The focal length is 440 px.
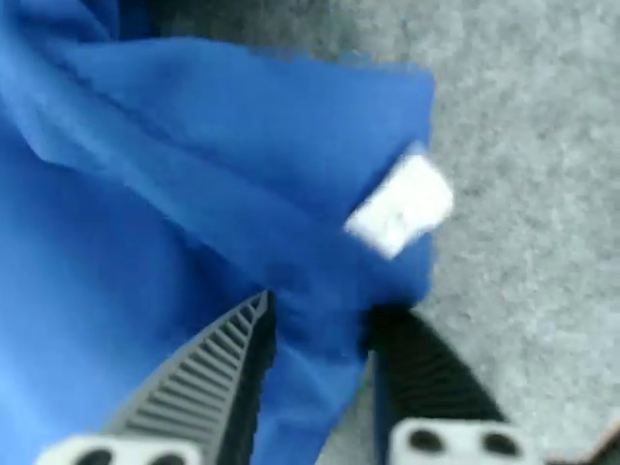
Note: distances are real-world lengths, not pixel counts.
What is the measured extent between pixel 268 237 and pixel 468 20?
0.280ft

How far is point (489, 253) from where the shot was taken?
146mm

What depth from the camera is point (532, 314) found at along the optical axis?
0.502 ft

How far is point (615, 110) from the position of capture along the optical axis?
131 mm

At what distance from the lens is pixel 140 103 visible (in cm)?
12.5

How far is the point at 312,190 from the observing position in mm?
134

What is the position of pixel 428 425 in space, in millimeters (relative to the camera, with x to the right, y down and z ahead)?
(21, 33, 75)

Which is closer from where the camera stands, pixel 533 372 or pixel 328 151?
pixel 328 151

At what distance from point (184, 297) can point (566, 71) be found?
135 mm

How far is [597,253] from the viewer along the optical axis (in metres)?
0.145

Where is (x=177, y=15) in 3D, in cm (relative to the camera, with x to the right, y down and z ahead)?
(-3.8, -6.3, 12.7)

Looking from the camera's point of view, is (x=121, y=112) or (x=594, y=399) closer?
(x=121, y=112)

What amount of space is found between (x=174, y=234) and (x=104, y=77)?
50mm

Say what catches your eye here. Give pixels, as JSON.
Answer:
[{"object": "white tag", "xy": [399, 205]}]

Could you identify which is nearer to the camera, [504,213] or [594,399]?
[504,213]

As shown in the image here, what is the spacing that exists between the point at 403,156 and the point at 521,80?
0.131 feet

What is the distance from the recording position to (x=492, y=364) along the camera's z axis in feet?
0.526

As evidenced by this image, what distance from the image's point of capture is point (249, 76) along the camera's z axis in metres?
0.124
